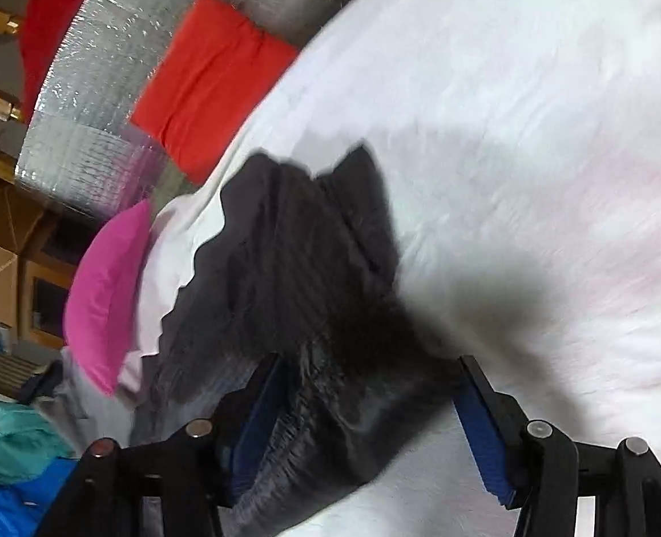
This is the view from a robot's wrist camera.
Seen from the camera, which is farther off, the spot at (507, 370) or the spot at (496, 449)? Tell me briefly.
Farther: the spot at (507, 370)
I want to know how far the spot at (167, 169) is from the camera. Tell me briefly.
About 974 mm.
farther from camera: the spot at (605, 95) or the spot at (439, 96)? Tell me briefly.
The spot at (439, 96), by depth.
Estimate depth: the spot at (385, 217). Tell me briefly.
225 mm, roughly.
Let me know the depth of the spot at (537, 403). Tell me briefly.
Depth: 116 mm.
